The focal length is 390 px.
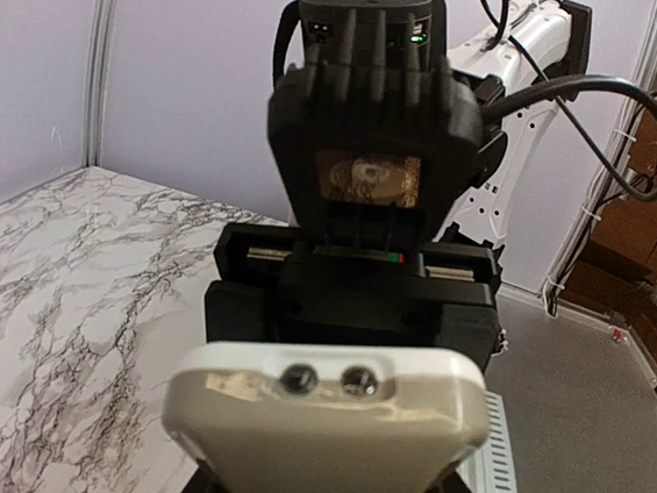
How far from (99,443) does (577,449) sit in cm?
51.2

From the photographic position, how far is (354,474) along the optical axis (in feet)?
0.167

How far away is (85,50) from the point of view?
642mm

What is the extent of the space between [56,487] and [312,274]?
0.911ft

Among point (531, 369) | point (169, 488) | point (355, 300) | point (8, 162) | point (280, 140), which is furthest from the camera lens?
point (8, 162)

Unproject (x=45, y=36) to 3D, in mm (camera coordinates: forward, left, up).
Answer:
(526, 515, 396)

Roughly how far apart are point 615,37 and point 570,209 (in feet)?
1.092

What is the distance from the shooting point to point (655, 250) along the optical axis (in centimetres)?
162.8

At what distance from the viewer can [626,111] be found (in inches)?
21.00

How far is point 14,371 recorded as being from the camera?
0.281 metres

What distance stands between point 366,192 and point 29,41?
0.767 meters

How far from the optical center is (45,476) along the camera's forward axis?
21.3cm

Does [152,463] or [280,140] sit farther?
[152,463]

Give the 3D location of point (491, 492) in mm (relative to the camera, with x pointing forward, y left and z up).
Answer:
(305, -159, -233)

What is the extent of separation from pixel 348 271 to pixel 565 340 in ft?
2.084

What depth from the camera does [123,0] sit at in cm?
63.1

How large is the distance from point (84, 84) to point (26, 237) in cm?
40.1

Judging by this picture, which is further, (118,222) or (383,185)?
(118,222)

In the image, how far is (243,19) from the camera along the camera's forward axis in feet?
2.032

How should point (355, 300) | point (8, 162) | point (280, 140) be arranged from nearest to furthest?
point (280, 140) < point (355, 300) < point (8, 162)

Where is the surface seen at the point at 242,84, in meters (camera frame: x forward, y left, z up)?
(0.668, 0.155, 0.298)

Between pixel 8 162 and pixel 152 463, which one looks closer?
pixel 152 463

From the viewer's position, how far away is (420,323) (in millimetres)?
119
